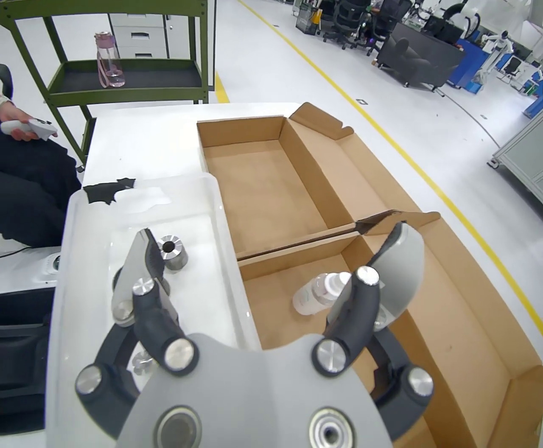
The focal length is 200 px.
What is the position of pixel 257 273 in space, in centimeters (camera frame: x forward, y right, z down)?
(31.4, -1.4, 8.8)

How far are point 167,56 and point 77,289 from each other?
1973mm

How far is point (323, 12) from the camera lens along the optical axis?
3022mm

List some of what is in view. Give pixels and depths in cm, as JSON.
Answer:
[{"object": "metal cylinder", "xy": [171, 252], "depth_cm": 28.5}, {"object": "green cart", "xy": [126, 81], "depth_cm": 91.2}, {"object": "black scrap", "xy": [108, 191], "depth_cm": 27.6}, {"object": "white bottle", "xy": [319, 292], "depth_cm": 23.2}]

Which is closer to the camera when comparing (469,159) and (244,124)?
(244,124)

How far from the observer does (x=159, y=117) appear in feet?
1.711

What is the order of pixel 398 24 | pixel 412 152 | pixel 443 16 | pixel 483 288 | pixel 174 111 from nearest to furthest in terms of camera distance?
pixel 483 288 → pixel 174 111 → pixel 412 152 → pixel 443 16 → pixel 398 24

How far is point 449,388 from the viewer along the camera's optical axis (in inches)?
8.69

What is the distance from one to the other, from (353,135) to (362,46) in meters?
3.855

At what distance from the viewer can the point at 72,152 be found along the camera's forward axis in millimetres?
1089

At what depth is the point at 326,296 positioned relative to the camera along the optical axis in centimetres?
22.7

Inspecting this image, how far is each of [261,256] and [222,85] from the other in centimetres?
202.0

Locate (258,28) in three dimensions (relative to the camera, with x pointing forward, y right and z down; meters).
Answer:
(2.957, -0.110, -2.892)

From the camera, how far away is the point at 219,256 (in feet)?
1.123

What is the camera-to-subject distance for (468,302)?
0.350m

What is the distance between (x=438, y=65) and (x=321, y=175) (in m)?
3.543

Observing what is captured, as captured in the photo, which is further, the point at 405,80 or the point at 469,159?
the point at 405,80

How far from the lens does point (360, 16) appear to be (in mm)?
2766
